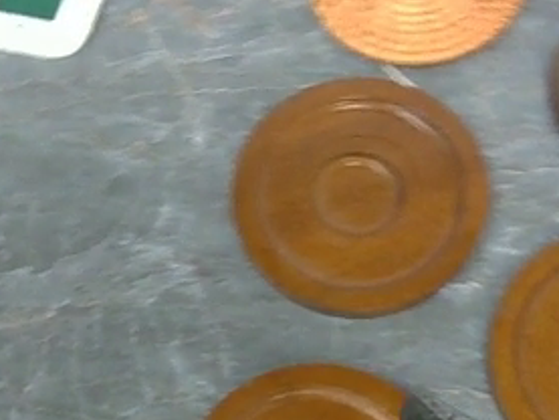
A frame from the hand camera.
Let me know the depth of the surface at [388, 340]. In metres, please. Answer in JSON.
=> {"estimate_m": 0.371}
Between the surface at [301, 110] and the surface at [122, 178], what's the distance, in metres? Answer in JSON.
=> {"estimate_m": 0.088}
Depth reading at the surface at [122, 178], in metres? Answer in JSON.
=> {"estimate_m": 0.407}
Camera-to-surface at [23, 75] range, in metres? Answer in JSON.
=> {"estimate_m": 0.432}
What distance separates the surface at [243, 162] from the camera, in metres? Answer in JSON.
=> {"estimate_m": 0.398}
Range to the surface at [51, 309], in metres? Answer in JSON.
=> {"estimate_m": 0.383}
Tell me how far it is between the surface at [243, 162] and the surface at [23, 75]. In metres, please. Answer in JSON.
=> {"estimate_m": 0.124}
